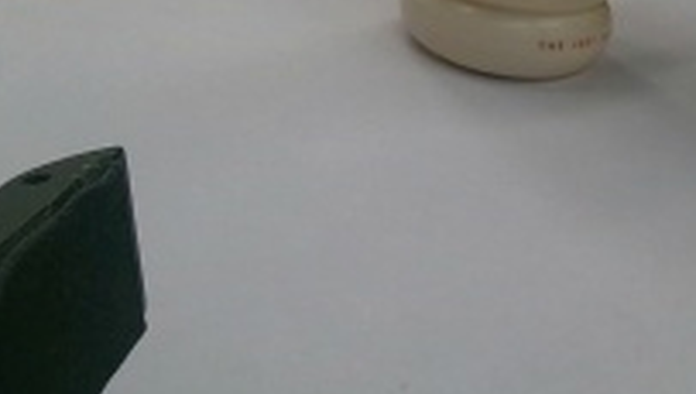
Please give distance of the surface at (231,248) from the surface at (224,190). Tell me briefly.
Answer:
Roughly 31 mm.
is the surface at (42,118) further away than 520 mm from cam
Answer:
no
which is deeper the surface at (231,378) or the surface at (492,251)
Answer in a sentence.
Answer:
The surface at (492,251) sits farther back.
Give me the range from the camera to the surface at (492,371). Tell me briefly.
Answer:
About 195 mm.
How far into the scene is the surface at (433,166), counting from the camera? Answer in a sentence.
Answer:
It's roughly 274 mm from the lens.
